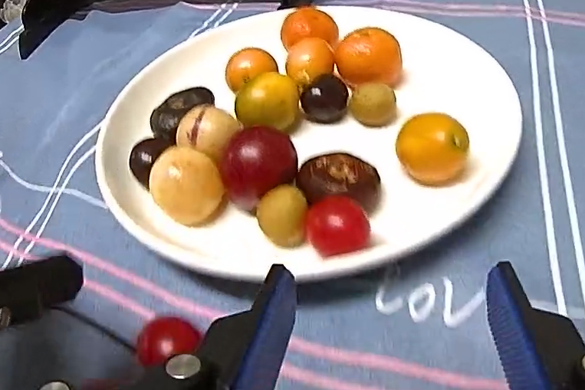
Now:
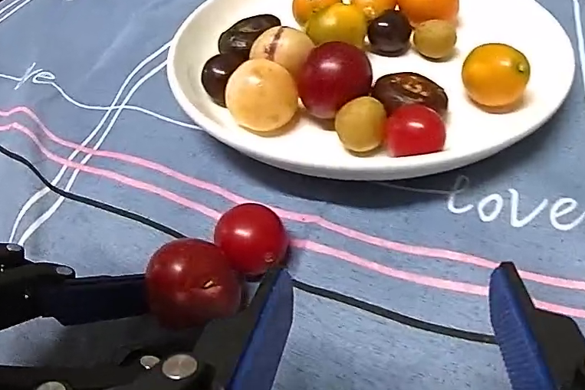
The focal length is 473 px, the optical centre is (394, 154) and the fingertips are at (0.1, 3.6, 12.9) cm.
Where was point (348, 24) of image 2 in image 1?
[277, 96]
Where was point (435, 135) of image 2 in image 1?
[356, 231]
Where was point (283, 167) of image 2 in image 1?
[202, 272]
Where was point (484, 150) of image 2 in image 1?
[412, 246]
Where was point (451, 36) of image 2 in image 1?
[389, 101]
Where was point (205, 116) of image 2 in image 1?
[127, 213]
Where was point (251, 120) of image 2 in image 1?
[174, 213]
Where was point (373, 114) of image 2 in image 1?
[294, 207]
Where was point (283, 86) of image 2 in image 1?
[203, 177]
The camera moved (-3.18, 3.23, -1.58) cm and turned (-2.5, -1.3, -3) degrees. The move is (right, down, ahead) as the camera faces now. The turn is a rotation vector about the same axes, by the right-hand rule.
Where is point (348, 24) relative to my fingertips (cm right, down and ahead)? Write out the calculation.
In image 1: (277, 96)
Lens distortion: small
Corrected for the turn = (277, 96) rotated by (2.5, 1.3, 3) degrees = (291, 70)
Parallax in x = 291 - 348 = -57 px
Pixels from centre = 291 - 394 = -103 px
Depth = (focal length * move right - pixels from centre * move ahead) / parallax = (473 * (-3.18) - (-103) * (-1.58)) / (-57) = (-1504.14 - 162.74) / (-57) = -1666.88 / (-57) = 29.2 cm
Right of the camera ≈ -2.9 cm
Down from the camera ≈ -8.3 cm
Offset = (right, down, depth) - fingertips = (-2.9, -8.3, 29.2) - (0.1, 3.6, 12.9) = (-3.0, -11.9, 16.3) cm
Between the fingers? no
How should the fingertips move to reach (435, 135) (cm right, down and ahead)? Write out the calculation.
In image 1: (356, 231)
Lens distortion: small
Corrected for the turn = (356, 231) rotated by (2.5, 1.3, 3) degrees = (364, 208)
Parallax in y = 208 - 135 = 73 px
Pixels from centre = 208 - 154 = 54 px
Depth = (focal length * move down - pixels from centre * move ahead) / parallax = (473 * 3.23 - 54 * (-1.58)) / 73 = (1527.79 - (-85.32)) / 73 = 1613.11 / 73 = 22.1 cm
Right of the camera = (x - centre x) * depth / focal length = (435 - 394) * 22.1 / 473 = 1.9 cm
Down from the camera = (y - centre y) * depth / focal length = (135 - 154) * 22.1 / 473 = -0.9 cm
Offset = (right, down, depth) - fingertips = (1.9, -0.9, 22.1) - (0.1, 3.6, 12.9) = (1.8, -4.5, 9.2) cm
Between the fingers? no
